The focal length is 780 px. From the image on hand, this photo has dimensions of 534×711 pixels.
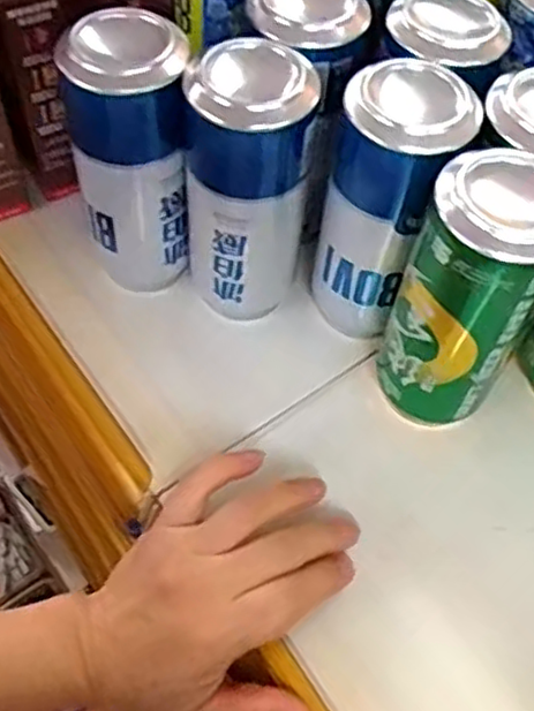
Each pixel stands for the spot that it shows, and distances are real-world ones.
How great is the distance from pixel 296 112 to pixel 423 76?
0.061m

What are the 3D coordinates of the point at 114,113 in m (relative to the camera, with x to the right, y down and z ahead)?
(-0.075, -0.119, 0.373)

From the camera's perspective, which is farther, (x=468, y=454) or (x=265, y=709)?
(x=468, y=454)

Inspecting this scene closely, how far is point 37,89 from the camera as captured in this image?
45.3cm

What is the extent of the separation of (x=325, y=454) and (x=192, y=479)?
0.080 metres

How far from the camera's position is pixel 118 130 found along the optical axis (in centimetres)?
38.5

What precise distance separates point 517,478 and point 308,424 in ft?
0.386

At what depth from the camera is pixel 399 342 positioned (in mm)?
405

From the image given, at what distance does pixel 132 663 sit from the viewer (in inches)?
14.79

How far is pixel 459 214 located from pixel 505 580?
195mm

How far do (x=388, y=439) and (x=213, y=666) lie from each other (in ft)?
0.491

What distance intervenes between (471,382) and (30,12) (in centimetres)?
30.8

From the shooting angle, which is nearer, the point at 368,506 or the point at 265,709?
the point at 265,709

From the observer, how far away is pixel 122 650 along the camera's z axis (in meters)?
0.381

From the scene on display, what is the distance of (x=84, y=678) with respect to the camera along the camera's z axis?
38.2 cm

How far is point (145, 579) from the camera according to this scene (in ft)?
1.272

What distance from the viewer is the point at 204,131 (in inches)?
14.93

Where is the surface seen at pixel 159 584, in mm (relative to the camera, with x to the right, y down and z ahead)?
(-51, 109, 381)

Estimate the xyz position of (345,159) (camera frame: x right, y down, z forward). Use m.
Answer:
(0.039, -0.097, 0.376)

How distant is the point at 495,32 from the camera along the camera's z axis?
1.250 feet
